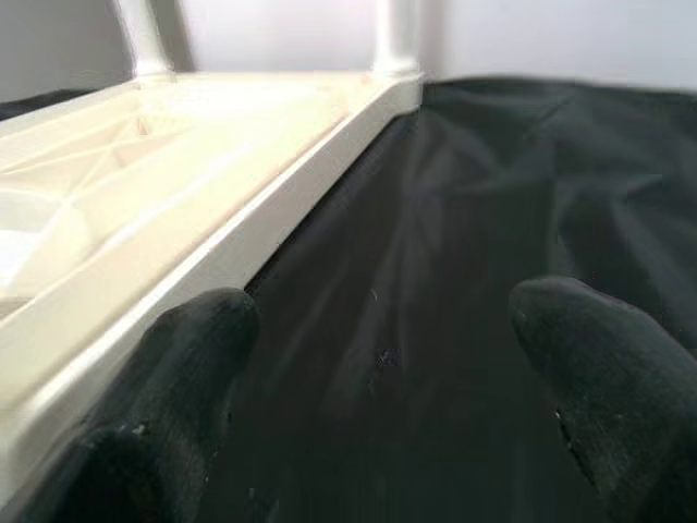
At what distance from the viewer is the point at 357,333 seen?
18.2 cm

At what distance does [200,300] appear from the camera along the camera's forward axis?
90 millimetres

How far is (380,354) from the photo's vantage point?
17.2cm

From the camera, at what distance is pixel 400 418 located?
14.6cm

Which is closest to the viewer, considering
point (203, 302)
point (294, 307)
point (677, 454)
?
point (677, 454)

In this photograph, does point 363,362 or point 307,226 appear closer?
point 363,362

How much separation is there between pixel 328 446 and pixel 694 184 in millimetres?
268

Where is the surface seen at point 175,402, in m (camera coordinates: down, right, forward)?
(0.021, -0.025, 0.064)

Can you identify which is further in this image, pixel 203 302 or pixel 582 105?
pixel 582 105

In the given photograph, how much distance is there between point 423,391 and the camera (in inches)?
6.11

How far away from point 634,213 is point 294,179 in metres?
0.187

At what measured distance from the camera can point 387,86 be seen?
1.290 ft

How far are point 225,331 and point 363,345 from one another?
10.2cm

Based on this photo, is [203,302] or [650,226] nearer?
[203,302]

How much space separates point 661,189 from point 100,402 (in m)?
0.305

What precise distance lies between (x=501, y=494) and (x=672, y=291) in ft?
0.419

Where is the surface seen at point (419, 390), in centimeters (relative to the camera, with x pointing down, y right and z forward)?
(4.7, 2.5, 15.6)

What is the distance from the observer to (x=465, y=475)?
0.417 ft

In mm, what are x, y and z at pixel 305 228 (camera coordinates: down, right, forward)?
(-16, -25, 251)

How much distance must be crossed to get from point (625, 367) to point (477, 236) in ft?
0.580

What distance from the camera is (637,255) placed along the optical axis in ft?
0.689

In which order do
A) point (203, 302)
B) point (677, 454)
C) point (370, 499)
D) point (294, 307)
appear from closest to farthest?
point (677, 454), point (203, 302), point (370, 499), point (294, 307)

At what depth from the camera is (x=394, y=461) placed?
13.4cm
